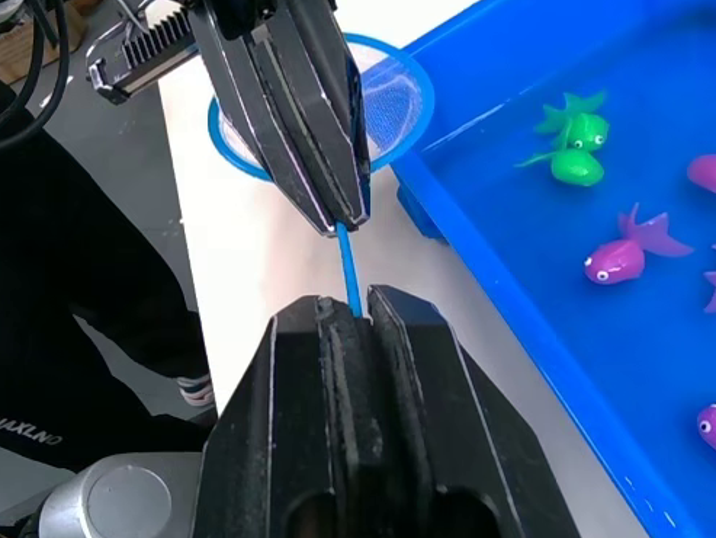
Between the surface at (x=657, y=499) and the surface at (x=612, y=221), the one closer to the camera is the surface at (x=657, y=499).
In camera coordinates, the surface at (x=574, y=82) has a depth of 288 mm.
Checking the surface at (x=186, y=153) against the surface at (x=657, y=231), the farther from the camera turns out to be the surface at (x=186, y=153).
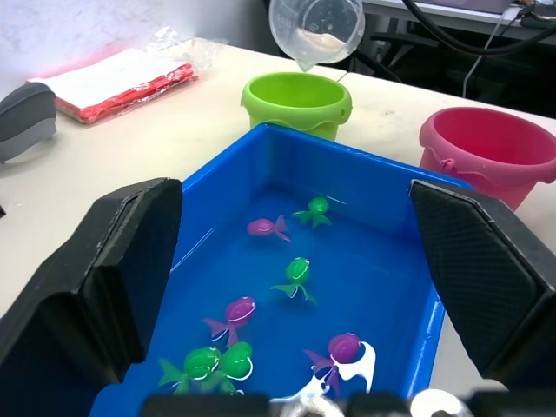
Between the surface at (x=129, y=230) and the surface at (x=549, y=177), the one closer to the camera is the surface at (x=129, y=230).
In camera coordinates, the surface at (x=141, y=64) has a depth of 595 mm.
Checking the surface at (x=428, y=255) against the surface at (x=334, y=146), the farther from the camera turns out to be the surface at (x=334, y=146).
